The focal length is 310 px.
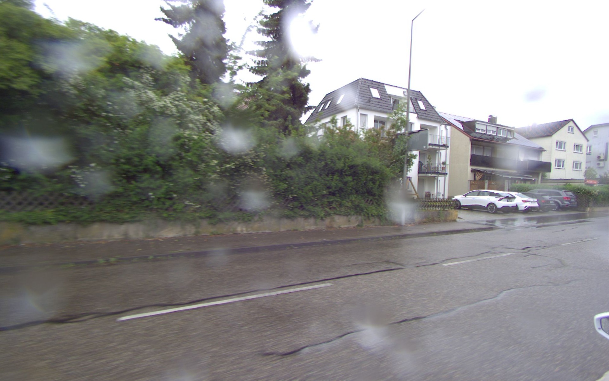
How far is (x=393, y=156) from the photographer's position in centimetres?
1301

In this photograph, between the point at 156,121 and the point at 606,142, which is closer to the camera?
the point at 156,121

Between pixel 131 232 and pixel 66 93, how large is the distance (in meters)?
3.55

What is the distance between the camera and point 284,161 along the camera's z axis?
35.0ft

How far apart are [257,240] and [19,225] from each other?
539 cm

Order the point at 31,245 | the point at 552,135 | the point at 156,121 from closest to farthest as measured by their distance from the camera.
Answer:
1. the point at 31,245
2. the point at 156,121
3. the point at 552,135

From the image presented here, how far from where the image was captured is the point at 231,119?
875cm

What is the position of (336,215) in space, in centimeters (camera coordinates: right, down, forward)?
(110, 83, 1174)

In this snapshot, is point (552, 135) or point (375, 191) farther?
point (552, 135)

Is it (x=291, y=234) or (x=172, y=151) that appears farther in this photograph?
(x=291, y=234)

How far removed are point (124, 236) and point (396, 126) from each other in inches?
415

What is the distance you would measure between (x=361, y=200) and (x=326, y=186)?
5.92 ft

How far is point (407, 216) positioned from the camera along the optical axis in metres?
14.0

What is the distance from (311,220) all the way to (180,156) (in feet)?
15.7

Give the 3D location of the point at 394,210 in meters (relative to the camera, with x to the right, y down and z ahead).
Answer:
(3.70, 0.69, 13.22)

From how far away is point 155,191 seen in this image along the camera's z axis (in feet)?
27.5

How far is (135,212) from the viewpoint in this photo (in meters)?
8.28

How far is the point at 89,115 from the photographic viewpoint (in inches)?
321

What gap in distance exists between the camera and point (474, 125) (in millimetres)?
37895

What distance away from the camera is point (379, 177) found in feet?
41.6

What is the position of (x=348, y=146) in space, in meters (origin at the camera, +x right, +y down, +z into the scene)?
(1.55, -1.65, 11.62)

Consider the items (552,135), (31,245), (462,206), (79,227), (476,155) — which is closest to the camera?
(31,245)

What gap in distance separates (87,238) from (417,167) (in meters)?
31.6
